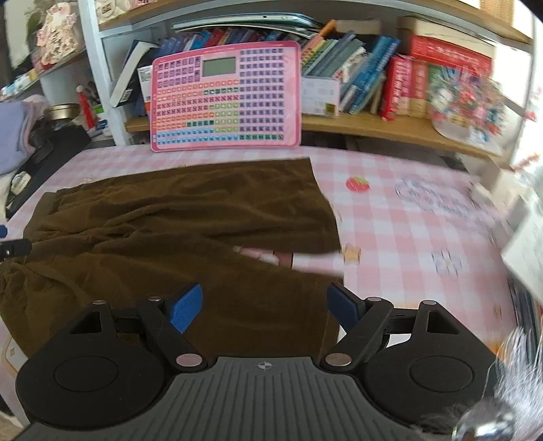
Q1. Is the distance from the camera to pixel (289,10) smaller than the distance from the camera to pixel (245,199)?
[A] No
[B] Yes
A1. A

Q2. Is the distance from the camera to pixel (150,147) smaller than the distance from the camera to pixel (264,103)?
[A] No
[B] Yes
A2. A

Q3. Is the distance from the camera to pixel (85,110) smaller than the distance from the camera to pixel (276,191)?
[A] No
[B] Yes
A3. A

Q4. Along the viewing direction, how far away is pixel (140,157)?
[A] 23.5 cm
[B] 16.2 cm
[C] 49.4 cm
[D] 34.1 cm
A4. C

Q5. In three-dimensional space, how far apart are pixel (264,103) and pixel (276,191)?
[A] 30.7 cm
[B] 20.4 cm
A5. B

